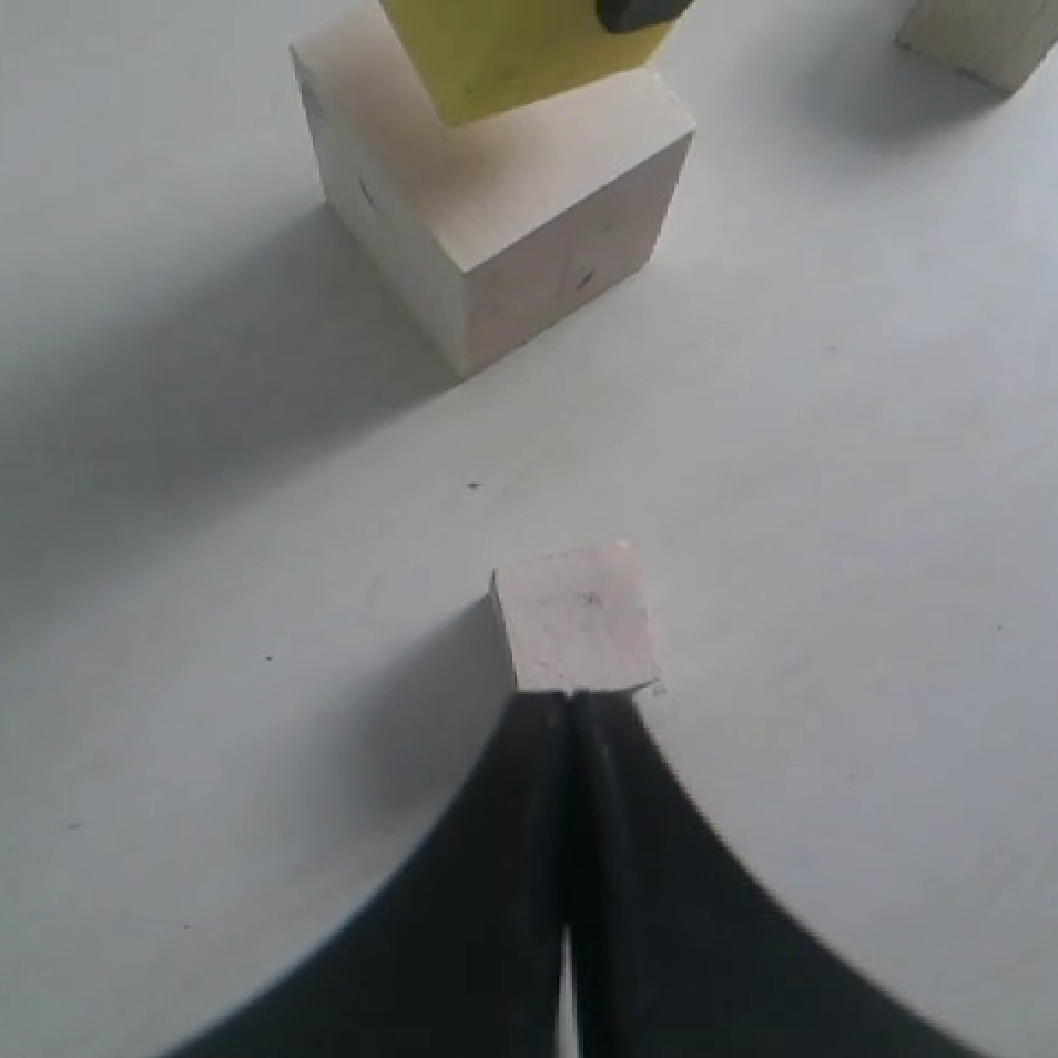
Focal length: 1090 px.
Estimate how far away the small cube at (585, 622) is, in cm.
30.3
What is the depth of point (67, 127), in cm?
36.8
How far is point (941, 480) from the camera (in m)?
0.361
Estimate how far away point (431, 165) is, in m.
0.287
